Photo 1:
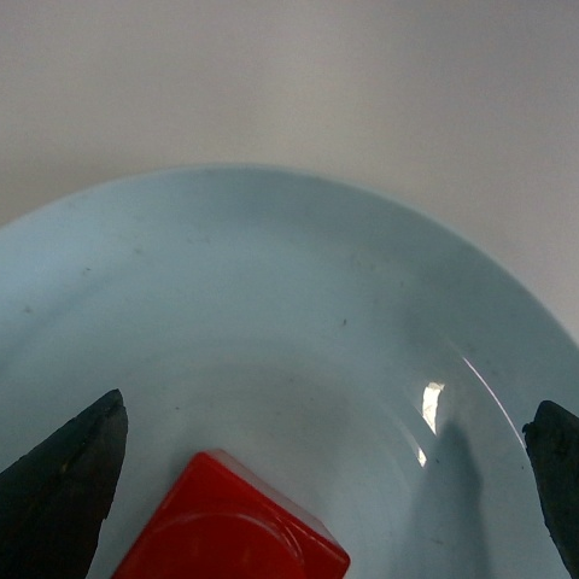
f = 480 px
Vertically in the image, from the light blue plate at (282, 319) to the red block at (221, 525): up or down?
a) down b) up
a
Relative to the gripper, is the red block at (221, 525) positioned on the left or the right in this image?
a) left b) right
a
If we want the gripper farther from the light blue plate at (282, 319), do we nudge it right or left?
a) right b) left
a
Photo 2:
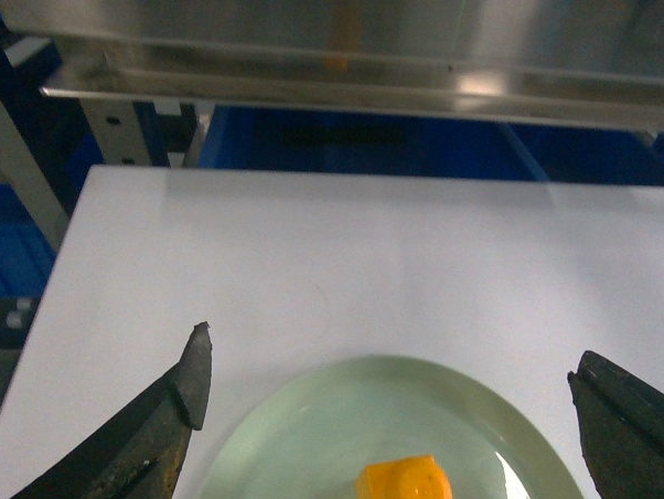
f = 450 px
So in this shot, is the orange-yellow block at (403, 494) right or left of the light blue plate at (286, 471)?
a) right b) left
a
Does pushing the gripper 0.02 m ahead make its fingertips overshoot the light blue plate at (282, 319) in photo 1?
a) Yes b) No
b
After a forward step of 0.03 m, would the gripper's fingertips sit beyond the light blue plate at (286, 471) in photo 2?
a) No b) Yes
a
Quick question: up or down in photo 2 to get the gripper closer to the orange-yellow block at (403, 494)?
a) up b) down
b
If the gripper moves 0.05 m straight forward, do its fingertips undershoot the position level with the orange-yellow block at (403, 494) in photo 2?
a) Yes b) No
b
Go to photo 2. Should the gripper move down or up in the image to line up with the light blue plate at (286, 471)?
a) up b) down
b
